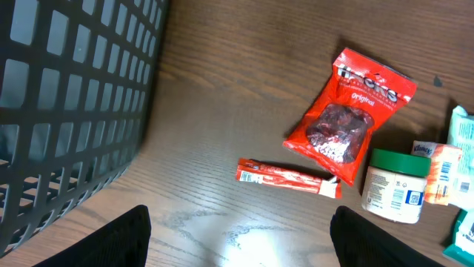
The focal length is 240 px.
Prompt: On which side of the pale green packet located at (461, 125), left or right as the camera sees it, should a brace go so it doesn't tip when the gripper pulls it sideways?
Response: Left

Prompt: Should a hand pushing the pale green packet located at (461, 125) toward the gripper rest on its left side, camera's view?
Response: No

